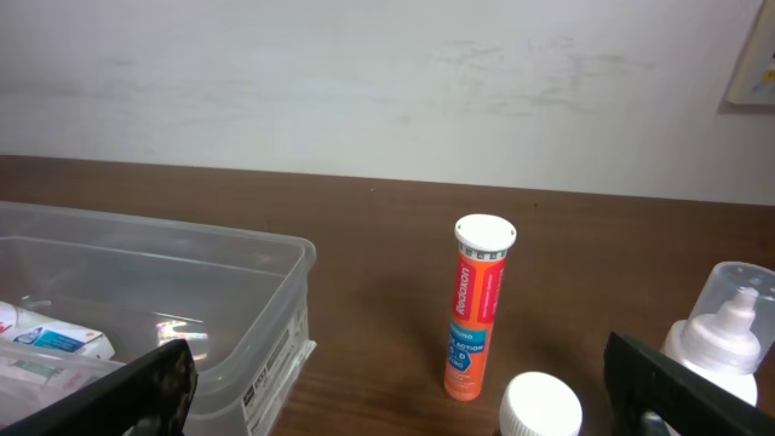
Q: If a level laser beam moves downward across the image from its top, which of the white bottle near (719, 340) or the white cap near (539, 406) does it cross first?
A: the white bottle
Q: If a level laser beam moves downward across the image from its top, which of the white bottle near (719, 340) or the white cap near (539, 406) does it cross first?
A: the white bottle
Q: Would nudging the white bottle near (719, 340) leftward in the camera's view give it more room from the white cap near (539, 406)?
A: no
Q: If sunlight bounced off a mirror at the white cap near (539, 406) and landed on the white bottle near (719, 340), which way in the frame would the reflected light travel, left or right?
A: right
